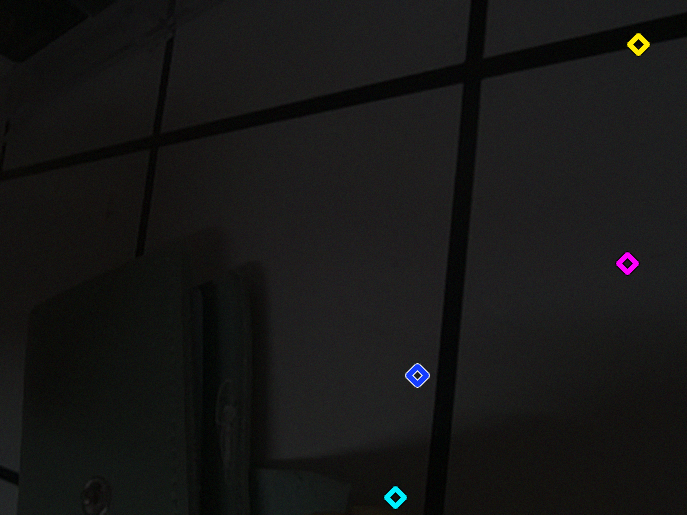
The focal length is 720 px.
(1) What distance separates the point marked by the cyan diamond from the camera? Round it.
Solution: 13 centimetres
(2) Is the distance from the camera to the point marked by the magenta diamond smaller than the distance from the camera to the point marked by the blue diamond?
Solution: Yep
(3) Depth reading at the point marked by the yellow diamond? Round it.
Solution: 11 centimetres
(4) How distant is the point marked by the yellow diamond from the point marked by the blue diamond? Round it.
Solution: 6 centimetres
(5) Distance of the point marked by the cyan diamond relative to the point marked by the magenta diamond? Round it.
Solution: 6 centimetres
